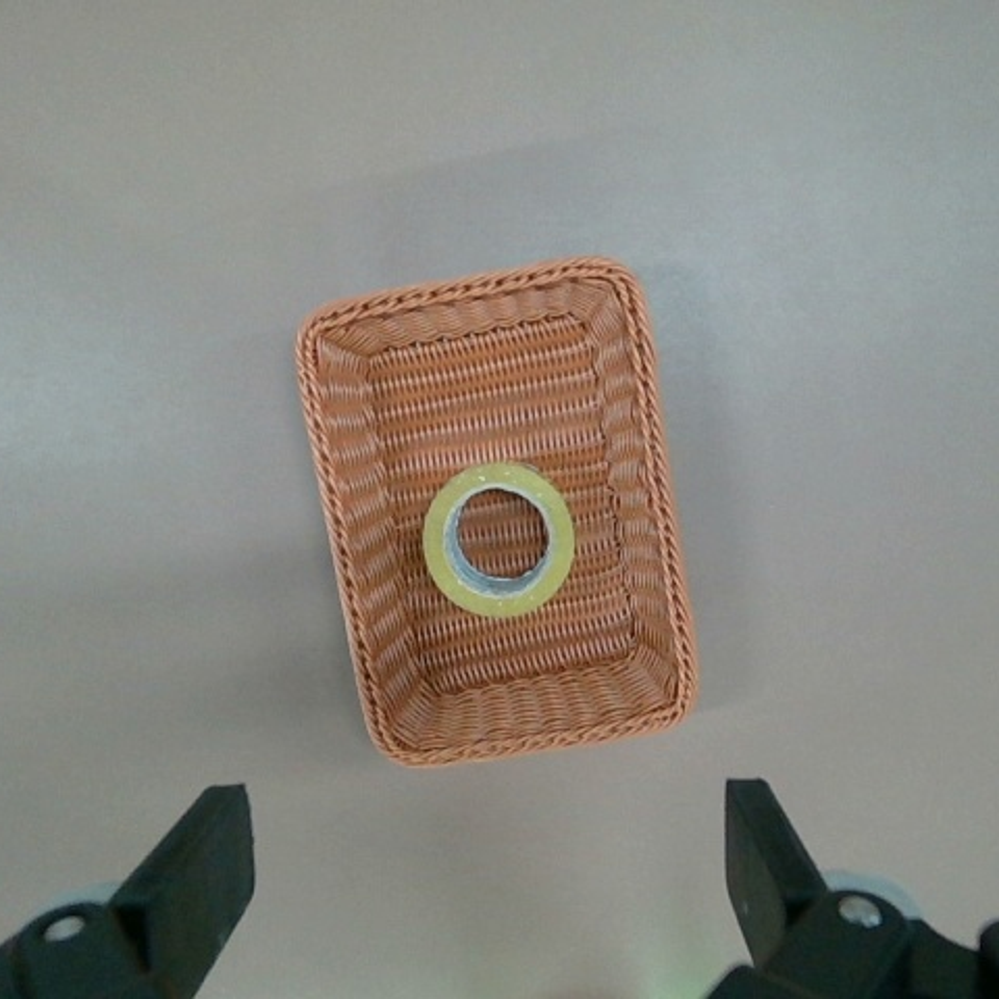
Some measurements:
> If only a small patch of counter is free, is the tape the worse one to put there rather than the basket seen at (652, 479)?
(A) yes (B) no
B
> Which of the tape or the basket seen at (652, 479) would leave more free room in a box after being packed?
(A) the basket (B) the tape
B
